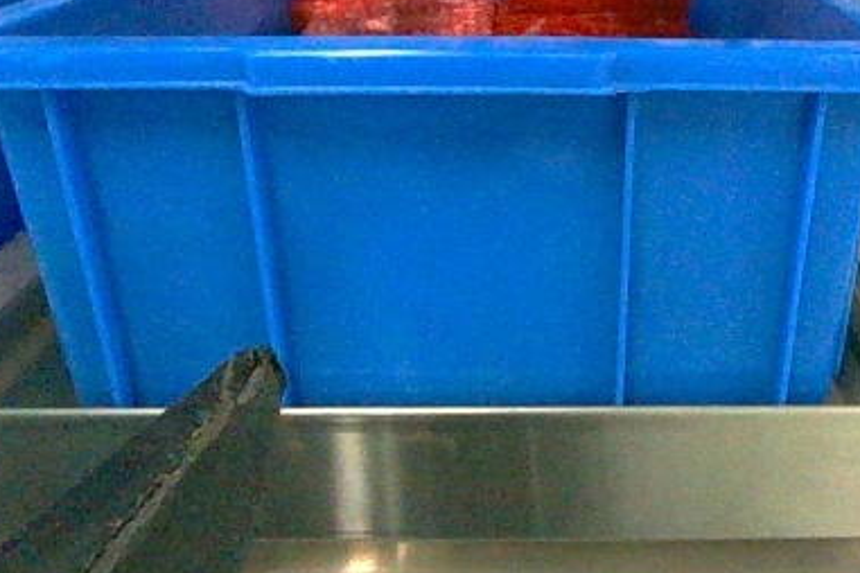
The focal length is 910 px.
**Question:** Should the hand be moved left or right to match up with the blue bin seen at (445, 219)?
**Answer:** left

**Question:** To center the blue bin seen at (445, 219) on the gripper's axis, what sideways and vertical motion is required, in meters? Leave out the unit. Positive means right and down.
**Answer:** (-0.053, 0.107)

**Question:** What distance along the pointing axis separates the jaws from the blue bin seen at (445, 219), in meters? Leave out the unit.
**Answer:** 0.202

